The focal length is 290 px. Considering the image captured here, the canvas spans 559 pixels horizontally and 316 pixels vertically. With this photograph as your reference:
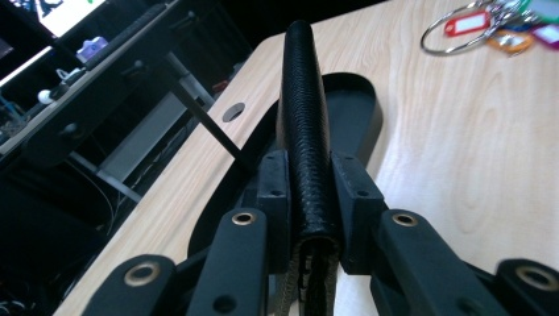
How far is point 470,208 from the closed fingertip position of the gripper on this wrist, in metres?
0.170

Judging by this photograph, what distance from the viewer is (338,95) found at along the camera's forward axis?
37.9cm

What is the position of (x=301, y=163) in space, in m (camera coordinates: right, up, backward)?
(0.007, -0.002, -0.098)

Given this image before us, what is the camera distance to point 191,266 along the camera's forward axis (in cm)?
6.5

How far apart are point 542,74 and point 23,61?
2.058 m

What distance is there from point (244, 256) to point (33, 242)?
172.0 cm

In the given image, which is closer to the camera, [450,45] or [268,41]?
[450,45]

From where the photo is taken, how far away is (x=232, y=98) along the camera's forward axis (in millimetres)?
560

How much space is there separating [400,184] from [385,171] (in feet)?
0.069

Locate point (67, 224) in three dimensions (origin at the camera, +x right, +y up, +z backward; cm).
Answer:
(-102.0, -31.9, -136.7)

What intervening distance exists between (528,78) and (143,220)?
49.6 centimetres

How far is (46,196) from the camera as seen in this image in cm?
137.3

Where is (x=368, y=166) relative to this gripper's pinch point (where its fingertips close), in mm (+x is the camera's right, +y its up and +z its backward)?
(79, -1, -174)

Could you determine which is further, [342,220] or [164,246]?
[164,246]

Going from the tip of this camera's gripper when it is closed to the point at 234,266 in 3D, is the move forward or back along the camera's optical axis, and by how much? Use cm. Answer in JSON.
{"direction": "back", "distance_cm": 5.8}

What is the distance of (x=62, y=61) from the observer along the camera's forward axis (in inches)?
62.36

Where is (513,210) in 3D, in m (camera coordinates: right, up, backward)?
(0.164, -0.036, -0.199)

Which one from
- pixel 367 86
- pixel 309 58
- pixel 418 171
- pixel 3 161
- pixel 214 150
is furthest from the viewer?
pixel 3 161

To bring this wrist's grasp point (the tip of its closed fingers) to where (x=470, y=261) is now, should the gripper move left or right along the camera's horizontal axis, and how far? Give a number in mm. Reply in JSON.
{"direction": "right", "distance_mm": 120}

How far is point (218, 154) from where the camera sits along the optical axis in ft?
1.480

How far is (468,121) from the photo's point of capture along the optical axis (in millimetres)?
261

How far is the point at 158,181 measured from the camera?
0.493 metres

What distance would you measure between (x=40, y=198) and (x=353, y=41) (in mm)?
1540

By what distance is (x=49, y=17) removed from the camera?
60.15 inches

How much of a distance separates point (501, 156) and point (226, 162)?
32.3cm

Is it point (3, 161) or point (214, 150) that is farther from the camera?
point (3, 161)

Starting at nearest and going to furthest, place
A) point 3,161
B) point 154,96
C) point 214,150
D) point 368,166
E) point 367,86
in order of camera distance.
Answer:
point 368,166
point 367,86
point 214,150
point 3,161
point 154,96
